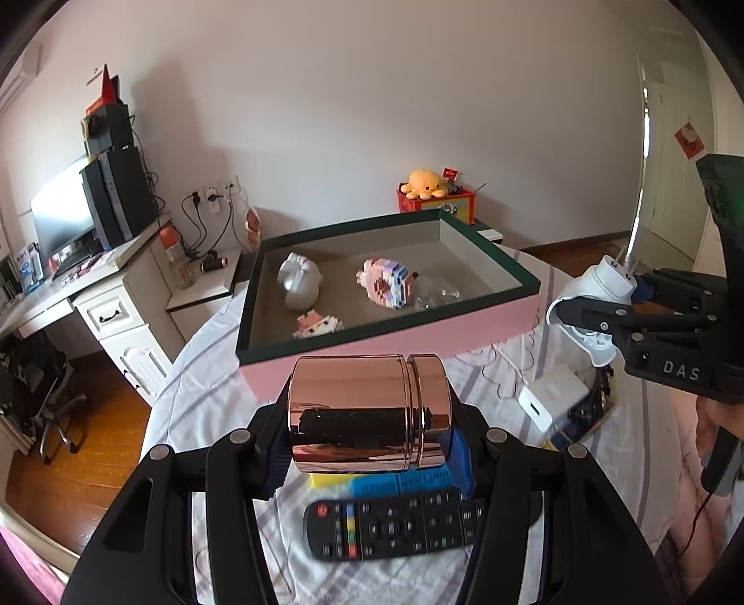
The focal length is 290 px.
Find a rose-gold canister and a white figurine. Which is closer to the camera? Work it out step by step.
Rose-gold canister: at (360, 414), depth ≈ 8.4 cm
White figurine: at (298, 278), depth ≈ 30.8 cm
Comparison: 8.4 < 30.8
Closer to the camera: rose-gold canister
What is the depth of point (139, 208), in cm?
84.6
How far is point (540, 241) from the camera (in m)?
1.75
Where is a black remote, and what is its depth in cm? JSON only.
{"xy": [424, 521], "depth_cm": 13.0}
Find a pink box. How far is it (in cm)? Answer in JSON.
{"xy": [500, 303], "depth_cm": 23.3}
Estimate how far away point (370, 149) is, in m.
1.19
